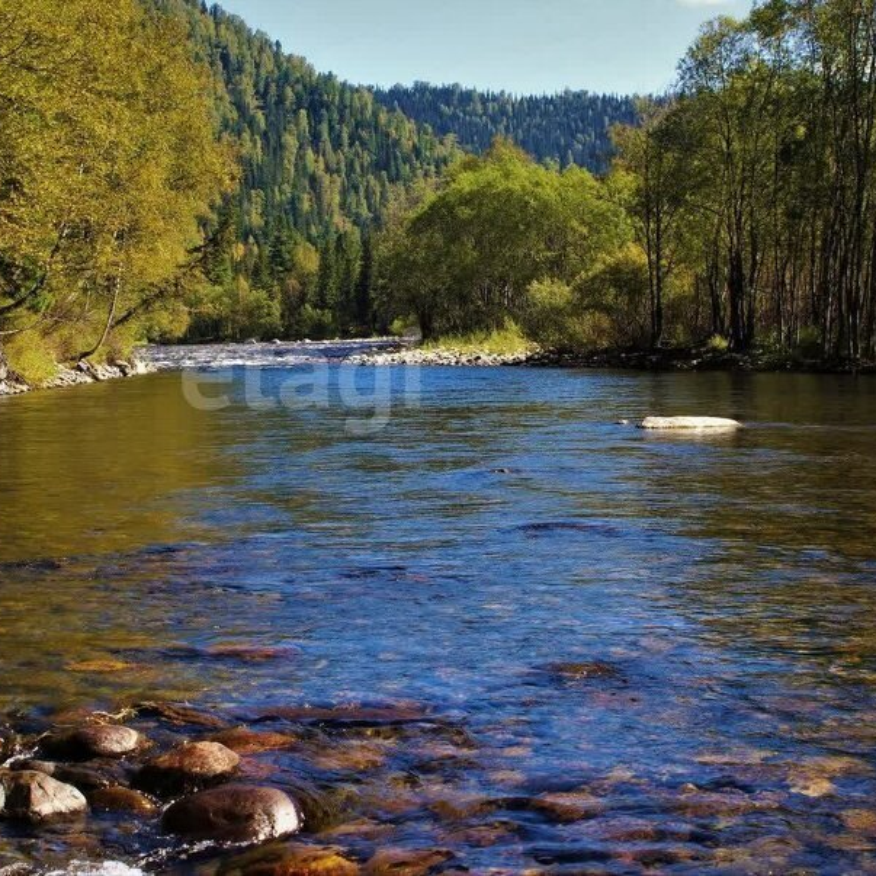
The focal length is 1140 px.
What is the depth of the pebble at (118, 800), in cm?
477.3
